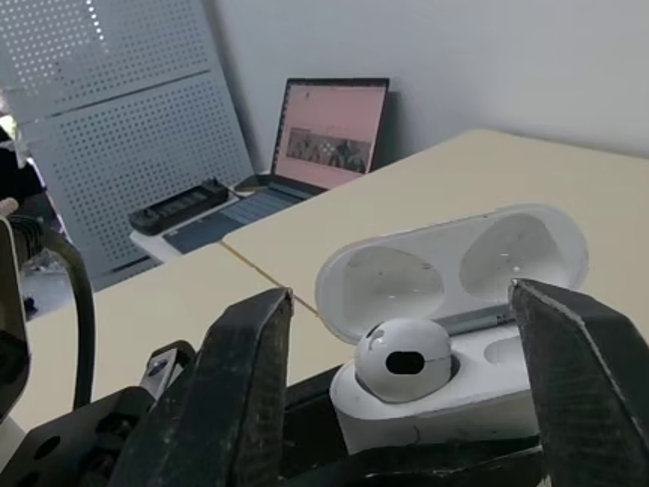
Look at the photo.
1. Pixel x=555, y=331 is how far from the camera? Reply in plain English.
82 mm or so.
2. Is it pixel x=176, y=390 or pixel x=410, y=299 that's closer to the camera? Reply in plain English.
Pixel x=176, y=390 is nearer the lens.
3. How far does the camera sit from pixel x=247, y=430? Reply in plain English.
The camera is 65 mm from pixel x=247, y=430.
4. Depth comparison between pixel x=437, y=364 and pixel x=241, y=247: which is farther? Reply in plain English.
That's pixel x=241, y=247.
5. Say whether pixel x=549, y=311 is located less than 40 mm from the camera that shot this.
No
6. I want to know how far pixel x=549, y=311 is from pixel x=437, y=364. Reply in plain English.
Straight line: 26 mm.
